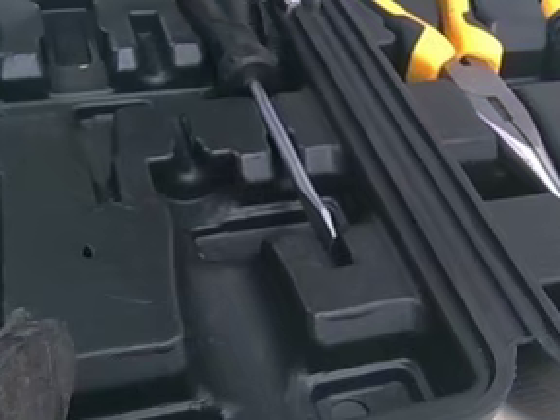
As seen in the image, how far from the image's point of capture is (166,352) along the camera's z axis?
0.168 meters

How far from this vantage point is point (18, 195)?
0.637 ft

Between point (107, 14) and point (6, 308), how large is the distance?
128mm

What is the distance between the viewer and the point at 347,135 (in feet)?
0.725

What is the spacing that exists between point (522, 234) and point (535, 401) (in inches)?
1.72

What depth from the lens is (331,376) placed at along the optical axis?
17.7cm

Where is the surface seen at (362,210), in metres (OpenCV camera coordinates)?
(0.022, 0.000, 0.210)

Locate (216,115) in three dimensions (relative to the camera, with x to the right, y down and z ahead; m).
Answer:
(-0.019, -0.028, 0.229)

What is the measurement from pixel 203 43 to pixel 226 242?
8.5 cm

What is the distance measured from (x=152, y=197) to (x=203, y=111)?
40 millimetres

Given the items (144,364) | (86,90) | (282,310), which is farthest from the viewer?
(86,90)

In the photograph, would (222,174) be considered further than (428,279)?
Yes

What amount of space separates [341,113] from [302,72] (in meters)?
0.025

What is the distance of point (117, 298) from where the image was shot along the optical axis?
0.574ft

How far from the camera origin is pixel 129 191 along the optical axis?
0.663ft

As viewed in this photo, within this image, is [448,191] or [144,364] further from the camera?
[448,191]

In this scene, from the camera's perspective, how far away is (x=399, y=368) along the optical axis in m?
0.181

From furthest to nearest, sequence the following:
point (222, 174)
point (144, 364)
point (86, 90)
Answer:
point (86, 90) > point (222, 174) > point (144, 364)

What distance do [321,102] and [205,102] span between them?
35mm

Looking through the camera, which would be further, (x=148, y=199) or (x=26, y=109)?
(x=26, y=109)

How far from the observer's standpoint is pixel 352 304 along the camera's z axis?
0.589ft

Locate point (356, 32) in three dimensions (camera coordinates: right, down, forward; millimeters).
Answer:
(25, -58, 255)

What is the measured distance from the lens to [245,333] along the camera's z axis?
0.181 m
